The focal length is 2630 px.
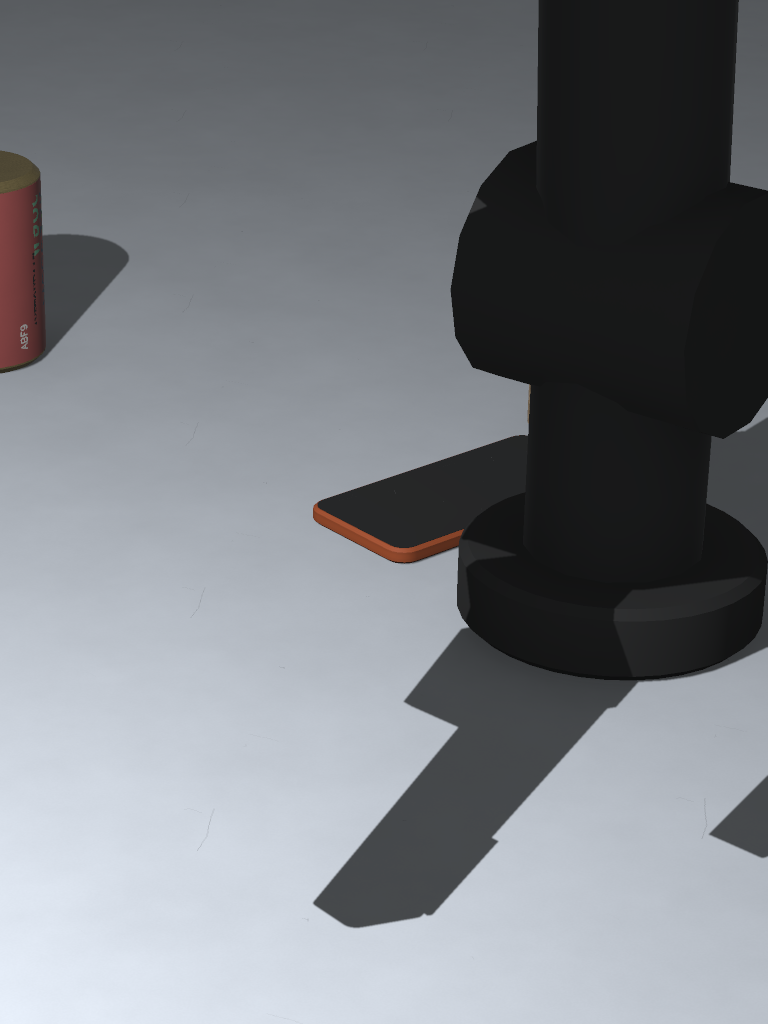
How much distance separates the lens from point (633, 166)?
107.8 centimetres

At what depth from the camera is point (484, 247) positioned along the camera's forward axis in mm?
1124

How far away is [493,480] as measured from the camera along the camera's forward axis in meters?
1.32

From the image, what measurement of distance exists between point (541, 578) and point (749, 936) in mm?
238

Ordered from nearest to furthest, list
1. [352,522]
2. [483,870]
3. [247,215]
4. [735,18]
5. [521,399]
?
[483,870]
[735,18]
[352,522]
[521,399]
[247,215]

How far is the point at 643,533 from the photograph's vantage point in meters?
1.15

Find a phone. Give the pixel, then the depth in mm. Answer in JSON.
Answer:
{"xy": [427, 502], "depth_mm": 1298}

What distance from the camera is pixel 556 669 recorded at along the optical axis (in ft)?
3.78

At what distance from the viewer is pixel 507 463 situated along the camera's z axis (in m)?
1.34

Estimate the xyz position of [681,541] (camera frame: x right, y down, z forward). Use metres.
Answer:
(0.132, 0.013, 1.163)

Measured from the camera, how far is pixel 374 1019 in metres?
0.92

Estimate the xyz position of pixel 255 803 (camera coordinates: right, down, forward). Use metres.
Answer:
(-0.051, 0.116, 1.051)

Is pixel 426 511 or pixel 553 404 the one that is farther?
pixel 426 511

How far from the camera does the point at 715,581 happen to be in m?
1.16

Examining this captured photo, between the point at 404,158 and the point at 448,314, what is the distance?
0.31 metres

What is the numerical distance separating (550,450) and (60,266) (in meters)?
0.56

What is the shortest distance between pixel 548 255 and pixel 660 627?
0.17m
